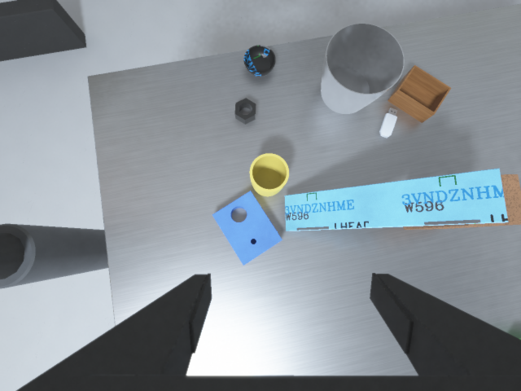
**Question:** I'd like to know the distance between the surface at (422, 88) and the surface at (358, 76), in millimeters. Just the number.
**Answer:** 108

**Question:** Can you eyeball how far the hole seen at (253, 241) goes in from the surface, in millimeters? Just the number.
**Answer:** 16

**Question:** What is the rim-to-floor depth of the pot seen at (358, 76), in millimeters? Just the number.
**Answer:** 79

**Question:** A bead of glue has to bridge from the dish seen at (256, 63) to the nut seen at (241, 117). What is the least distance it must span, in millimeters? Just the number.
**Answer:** 44

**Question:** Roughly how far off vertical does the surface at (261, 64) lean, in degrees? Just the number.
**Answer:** 90

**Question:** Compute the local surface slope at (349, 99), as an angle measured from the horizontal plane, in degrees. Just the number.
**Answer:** 82

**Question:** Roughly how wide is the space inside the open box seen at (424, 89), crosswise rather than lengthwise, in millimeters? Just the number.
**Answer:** 49

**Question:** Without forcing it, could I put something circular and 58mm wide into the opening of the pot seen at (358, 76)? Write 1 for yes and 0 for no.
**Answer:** 1

